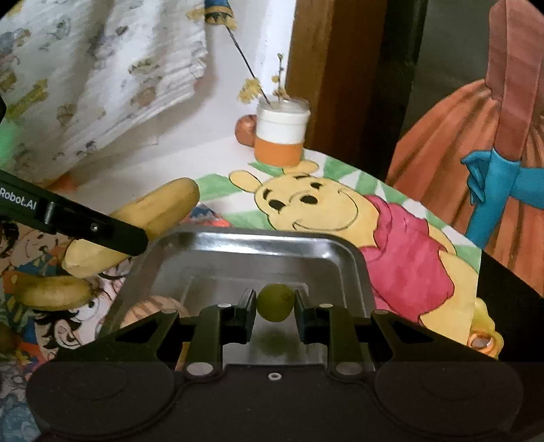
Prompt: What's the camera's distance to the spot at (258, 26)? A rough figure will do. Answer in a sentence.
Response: The distance between the lens and the spot at (258, 26) is 353 mm.

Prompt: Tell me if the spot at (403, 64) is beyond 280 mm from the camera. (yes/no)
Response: yes

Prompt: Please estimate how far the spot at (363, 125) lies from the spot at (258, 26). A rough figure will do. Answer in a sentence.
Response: The real-world distance between the spot at (363, 125) and the spot at (258, 26) is approximately 332 mm.

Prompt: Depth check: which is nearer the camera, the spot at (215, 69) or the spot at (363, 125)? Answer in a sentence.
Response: Comparing how far the spot at (215, 69) and the spot at (363, 125) are from the camera, the nearer is the spot at (215, 69).

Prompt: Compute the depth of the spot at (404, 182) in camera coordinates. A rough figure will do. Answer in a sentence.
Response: Measured from the camera, the spot at (404, 182) is 535 mm away.

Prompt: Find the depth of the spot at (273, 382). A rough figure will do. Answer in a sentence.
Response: The distance between the camera and the spot at (273, 382) comes out to 50 mm.

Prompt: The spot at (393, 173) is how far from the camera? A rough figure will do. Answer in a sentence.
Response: The range from the camera to the spot at (393, 173) is 548 mm.

